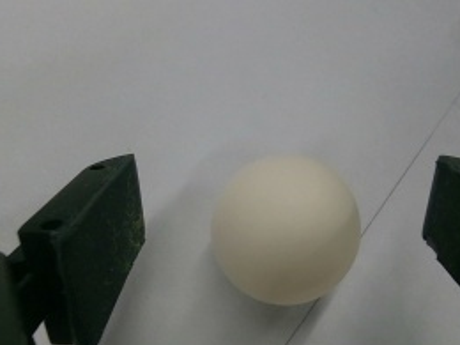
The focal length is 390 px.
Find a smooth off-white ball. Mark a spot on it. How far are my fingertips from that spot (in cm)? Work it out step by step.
Where the fingertips would meet: pixel (276, 195), depth: about 10.8 cm
Smooth off-white ball: pixel (283, 225), depth: about 8.7 cm
Ahead = object depth - fingertip depth = 8.7 - 10.8 = -2.1 cm
Right of the fingertips: about 0.1 cm
Down from the fingertips: about 0.8 cm
Total distance = sqrt(ahead^2 + right^2 + down^2) = sqrt((-2.1)^2 + 0.1^2 + 0.8^2) = 2.2 cm
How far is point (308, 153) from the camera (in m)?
0.142
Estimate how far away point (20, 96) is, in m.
0.125
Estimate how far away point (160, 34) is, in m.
0.148
